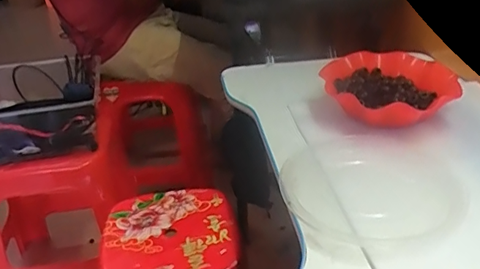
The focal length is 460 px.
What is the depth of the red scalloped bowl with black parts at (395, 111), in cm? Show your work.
Endpoints: (324, 86), (462, 90)
True span ≈ 24.0 cm
Apparent span = √((462 - 324)² + (90 - 86)²) = 138 px
Depth = focal length × true span / apparent span = 460 × 24.0 / 138 = 80.0 cm
